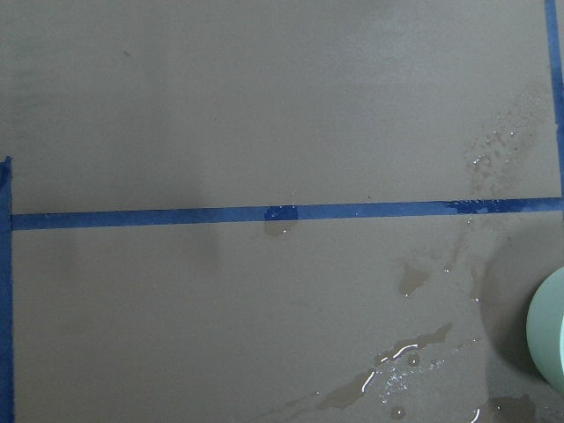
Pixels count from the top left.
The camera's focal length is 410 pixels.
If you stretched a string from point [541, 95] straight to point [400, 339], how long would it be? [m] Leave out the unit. 0.213
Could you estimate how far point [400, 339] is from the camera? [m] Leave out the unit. 0.286
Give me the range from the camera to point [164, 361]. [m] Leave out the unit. 0.263
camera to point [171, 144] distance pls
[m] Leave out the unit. 0.271
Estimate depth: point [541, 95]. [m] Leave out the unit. 0.311
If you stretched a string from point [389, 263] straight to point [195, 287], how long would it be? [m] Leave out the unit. 0.134
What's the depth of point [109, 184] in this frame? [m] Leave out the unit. 0.264
